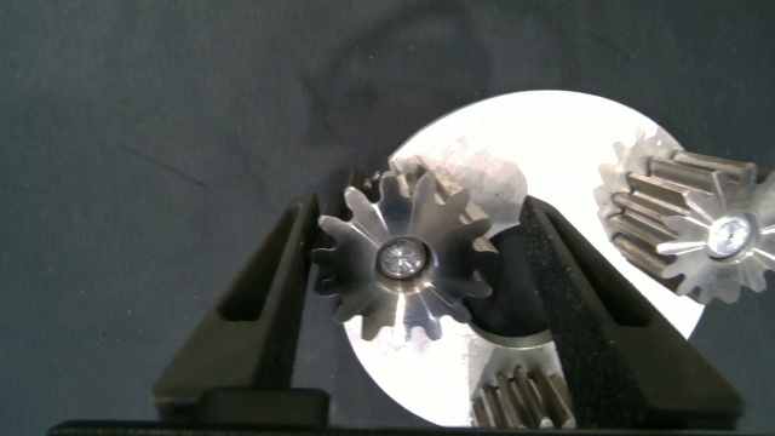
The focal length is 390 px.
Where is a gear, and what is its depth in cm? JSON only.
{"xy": [402, 260], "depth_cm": 10.6}
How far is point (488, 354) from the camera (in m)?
0.150
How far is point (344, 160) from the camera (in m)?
0.136
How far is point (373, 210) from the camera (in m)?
0.100
